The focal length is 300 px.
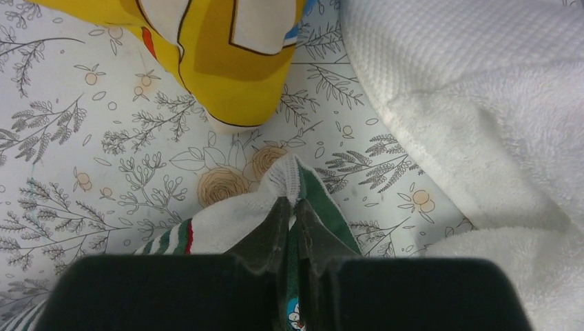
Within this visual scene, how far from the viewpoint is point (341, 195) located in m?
0.207

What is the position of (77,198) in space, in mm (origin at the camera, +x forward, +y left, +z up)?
(225, 165, -22)

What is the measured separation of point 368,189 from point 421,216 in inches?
1.63

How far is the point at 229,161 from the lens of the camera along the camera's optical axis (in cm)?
20.9

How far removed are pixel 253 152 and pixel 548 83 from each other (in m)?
0.160

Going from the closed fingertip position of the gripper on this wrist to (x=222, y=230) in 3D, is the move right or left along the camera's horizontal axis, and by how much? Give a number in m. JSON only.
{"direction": "left", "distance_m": 0.042}

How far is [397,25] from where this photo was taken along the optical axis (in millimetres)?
152

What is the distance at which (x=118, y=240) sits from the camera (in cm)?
22.9

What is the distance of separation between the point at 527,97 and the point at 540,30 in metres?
0.030

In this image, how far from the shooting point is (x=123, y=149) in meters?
0.214

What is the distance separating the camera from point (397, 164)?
0.199 m

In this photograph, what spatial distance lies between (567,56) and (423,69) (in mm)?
55

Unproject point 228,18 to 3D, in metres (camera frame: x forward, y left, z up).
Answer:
(0.140, 0.031, 0.071)

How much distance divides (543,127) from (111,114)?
25.0 cm

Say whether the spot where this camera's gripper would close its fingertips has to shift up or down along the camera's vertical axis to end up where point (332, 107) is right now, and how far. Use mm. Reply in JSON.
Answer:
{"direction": "up", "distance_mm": 58}

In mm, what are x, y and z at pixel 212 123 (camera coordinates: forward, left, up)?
(181, 50, 28)

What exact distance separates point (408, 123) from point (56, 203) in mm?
263

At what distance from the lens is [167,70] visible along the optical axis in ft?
0.604

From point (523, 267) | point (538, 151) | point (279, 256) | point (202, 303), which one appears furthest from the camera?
point (523, 267)

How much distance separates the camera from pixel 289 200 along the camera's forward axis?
14.2 cm

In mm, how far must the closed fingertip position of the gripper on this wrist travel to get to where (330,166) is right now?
62

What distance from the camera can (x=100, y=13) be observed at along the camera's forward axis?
149 mm

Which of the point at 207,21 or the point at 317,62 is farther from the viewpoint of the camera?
the point at 317,62

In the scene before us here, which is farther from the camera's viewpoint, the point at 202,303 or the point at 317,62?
the point at 317,62

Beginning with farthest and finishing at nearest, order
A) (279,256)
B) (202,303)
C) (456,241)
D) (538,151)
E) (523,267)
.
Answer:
(456,241) > (523,267) > (538,151) > (279,256) > (202,303)

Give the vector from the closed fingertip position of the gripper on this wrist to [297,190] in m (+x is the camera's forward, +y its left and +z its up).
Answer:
(0.008, -0.003, 0.006)

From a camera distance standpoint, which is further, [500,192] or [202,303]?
[500,192]
